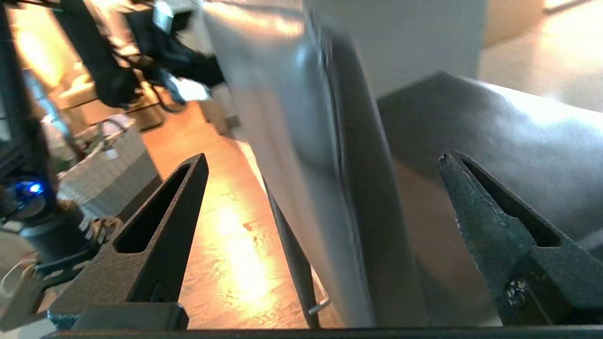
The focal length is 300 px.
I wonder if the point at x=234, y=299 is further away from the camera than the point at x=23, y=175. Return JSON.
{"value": true}
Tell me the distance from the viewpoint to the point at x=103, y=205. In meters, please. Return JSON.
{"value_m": 1.178}
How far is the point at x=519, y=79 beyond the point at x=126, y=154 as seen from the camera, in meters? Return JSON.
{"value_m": 0.438}
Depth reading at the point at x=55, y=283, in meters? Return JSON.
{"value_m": 0.464}
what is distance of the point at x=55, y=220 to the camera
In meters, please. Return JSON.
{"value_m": 0.444}
